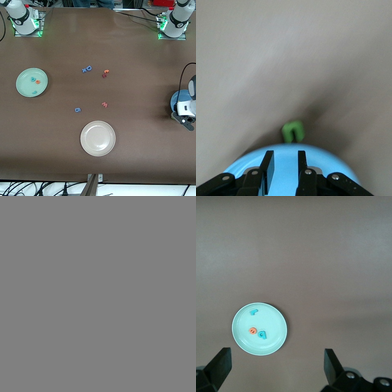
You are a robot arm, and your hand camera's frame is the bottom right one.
**Question:** How far does the green plate @ [242, 336] lie from the point of view of this shot, in centimetres? A rough figure will do. Just the number.
**Answer:** 58

**Question:** depth from camera for the point at [387, 237]
I need it in centimetres. A rough figure will do. Just the number.
**Answer:** 54

**Question:** I want to know how far the point at [269, 364] is from the camera. I need it in centimetres. A rough figure will do. Just the number.
**Answer:** 61

**Question:** Distance between the green plate @ [242, 336] and the point at [276, 302] please
I need it in centimetres. A rough figure will do. Just the number.
**Answer:** 18

